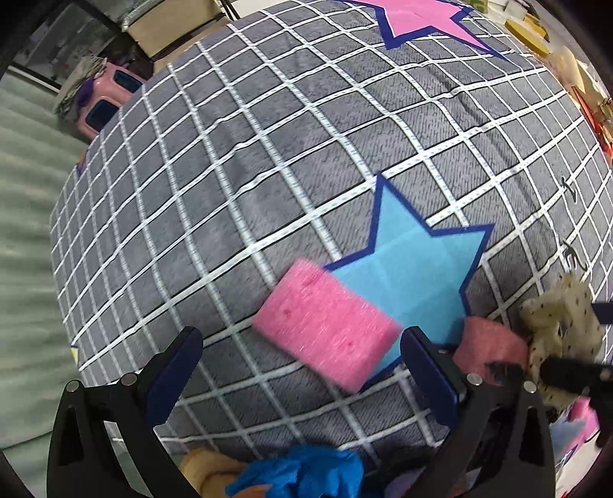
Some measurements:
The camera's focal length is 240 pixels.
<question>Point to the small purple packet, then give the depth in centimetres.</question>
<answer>Not in this picture</answer>
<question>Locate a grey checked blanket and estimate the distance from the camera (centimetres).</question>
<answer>(x=268, y=161), 14.0 cm</answer>
